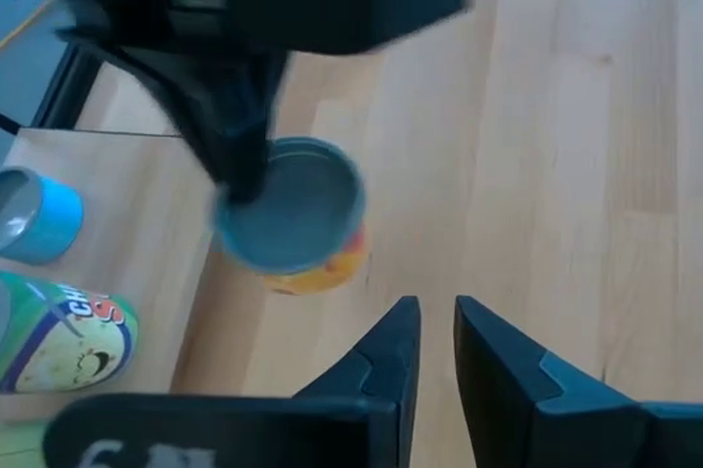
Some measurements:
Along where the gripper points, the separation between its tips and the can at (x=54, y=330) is 9.5 cm.
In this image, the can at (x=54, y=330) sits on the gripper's left.
